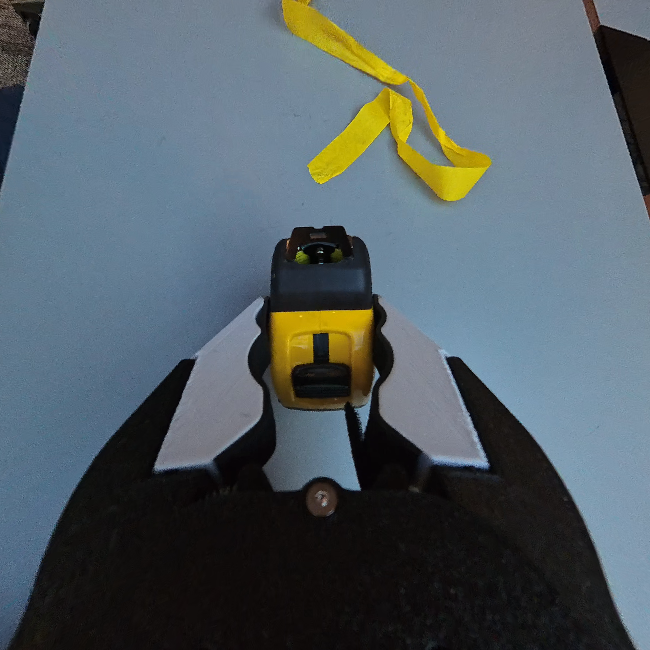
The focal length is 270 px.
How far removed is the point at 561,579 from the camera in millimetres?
45

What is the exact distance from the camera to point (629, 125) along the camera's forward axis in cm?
33.7

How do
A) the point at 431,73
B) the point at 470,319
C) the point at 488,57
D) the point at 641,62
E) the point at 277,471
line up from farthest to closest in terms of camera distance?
the point at 641,62 > the point at 488,57 > the point at 431,73 > the point at 470,319 > the point at 277,471

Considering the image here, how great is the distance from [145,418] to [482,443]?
0.085m

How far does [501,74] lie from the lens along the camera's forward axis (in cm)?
30.2

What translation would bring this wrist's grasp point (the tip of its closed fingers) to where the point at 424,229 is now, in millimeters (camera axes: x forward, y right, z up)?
(84, 87, 68)

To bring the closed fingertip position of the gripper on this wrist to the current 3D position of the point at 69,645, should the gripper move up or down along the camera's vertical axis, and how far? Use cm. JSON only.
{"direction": "down", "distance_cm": 5.8}

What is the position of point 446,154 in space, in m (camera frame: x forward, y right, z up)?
(0.256, 0.114, 0.160)

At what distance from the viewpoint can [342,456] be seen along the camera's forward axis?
0.598 ft

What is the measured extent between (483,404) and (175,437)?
0.081 meters

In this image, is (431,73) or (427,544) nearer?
(427,544)

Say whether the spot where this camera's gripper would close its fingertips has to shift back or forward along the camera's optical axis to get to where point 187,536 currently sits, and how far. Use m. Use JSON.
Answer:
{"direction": "back", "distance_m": 0.106}

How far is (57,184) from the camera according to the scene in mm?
180

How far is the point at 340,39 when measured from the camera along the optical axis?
24.4cm

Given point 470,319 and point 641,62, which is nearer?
point 470,319

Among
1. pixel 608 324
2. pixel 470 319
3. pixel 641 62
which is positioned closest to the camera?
pixel 470 319

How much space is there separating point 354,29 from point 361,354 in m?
0.341

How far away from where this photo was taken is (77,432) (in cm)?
15.4

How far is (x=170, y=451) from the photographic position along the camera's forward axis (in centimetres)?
6.4

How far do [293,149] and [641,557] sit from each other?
0.426m

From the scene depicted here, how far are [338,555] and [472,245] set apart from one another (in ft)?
0.857

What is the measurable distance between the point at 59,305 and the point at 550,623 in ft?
0.778

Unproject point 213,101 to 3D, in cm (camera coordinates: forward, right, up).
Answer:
(21.8, -8.9, 17.9)

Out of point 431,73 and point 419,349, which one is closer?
point 419,349

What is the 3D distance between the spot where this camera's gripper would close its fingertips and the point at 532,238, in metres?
0.237

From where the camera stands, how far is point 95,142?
0.627ft

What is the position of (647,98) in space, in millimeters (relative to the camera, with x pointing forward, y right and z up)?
(353, 417, 293)
